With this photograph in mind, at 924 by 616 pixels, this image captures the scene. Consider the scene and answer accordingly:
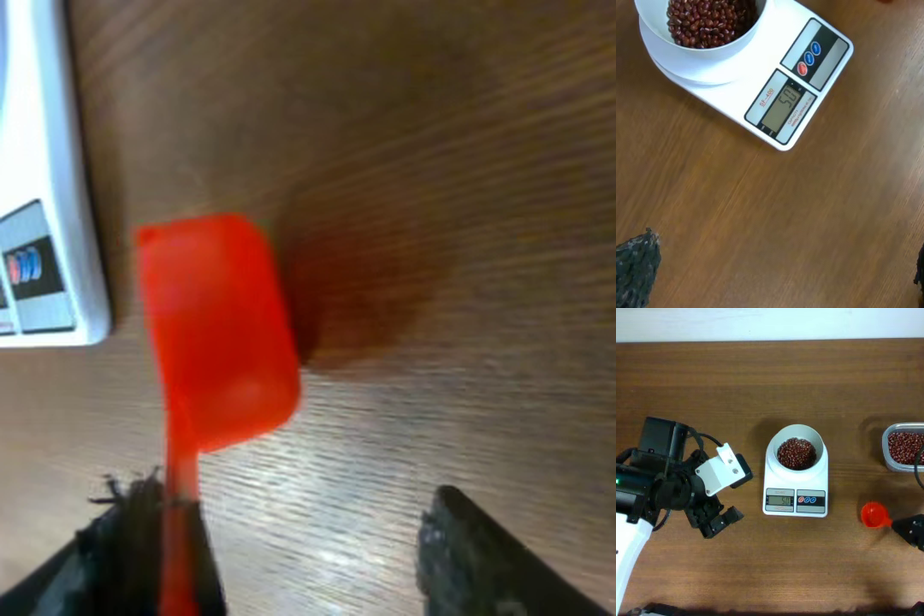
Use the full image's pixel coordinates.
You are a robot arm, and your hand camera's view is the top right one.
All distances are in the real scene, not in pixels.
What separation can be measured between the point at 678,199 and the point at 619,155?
0.273ft

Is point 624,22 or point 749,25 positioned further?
point 624,22

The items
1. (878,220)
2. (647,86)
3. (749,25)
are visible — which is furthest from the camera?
(647,86)

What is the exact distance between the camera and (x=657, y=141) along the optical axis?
0.326 m

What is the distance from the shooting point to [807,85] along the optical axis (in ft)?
1.019

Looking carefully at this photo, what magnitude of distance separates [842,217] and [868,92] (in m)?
0.153

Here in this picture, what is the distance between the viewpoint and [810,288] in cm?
30.5

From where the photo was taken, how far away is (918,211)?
1.017ft

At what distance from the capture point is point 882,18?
0.334 m

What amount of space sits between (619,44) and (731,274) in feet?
0.974

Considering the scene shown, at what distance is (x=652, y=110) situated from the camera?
0.330 m

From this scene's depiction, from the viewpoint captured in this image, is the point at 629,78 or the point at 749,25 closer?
the point at 749,25

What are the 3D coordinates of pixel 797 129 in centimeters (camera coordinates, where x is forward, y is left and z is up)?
(30.8, -3.0, 2.7)

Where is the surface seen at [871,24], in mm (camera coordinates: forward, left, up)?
(334, -126, 161)

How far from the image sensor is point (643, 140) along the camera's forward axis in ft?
1.072

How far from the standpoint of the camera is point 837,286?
304 millimetres

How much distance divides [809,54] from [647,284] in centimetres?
28.2

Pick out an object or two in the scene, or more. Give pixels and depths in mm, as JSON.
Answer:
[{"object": "scale", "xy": [793, 85], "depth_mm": 309}]
